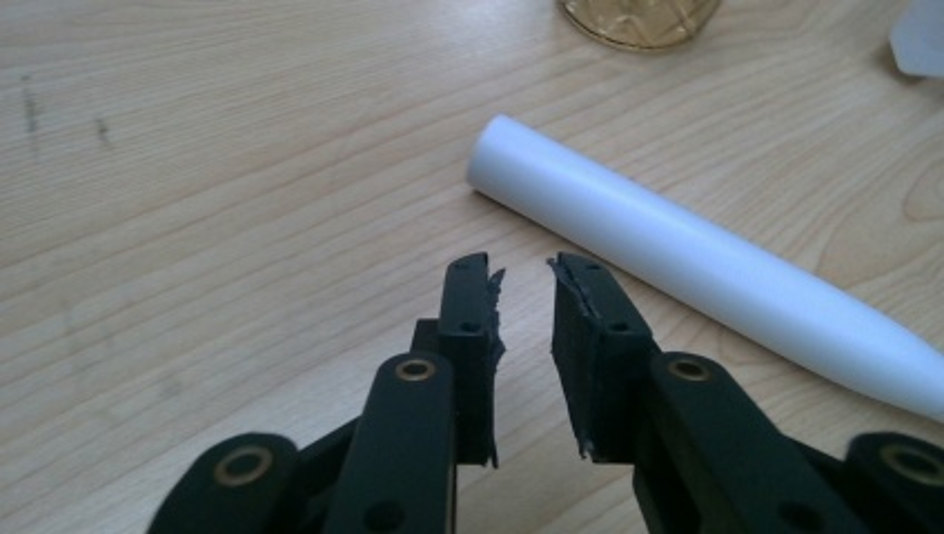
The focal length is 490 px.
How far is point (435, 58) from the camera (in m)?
0.197
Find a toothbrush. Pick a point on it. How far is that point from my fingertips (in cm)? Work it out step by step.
Where the fingertips would meet: at (513, 299), depth ≈ 11.4 cm
Toothbrush: at (713, 268), depth ≈ 14.0 cm
Ahead = object depth - fingertip depth = 14.0 - 11.4 = 2.6 cm
Right of the fingertips ≈ 6.1 cm
Down from the fingertips ≈ -0.7 cm
Straight-line distance = √(ahead² + right² + down²) = √(2.6² + 6.1² + (-0.7)²) = 6.7 cm
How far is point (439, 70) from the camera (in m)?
0.194
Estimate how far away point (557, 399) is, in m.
0.137
